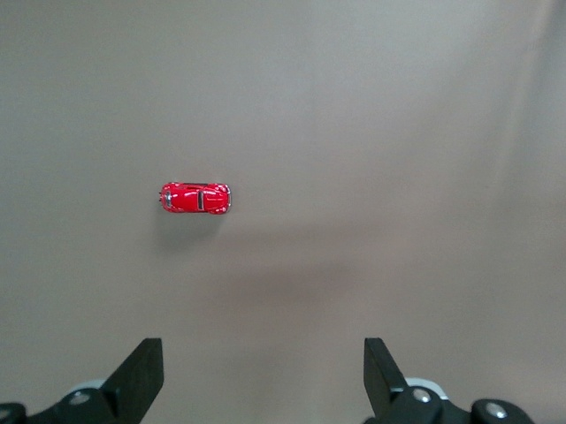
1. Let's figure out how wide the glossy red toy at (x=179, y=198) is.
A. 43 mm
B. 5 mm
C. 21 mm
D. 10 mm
A
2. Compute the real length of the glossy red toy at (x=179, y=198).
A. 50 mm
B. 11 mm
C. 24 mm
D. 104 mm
D
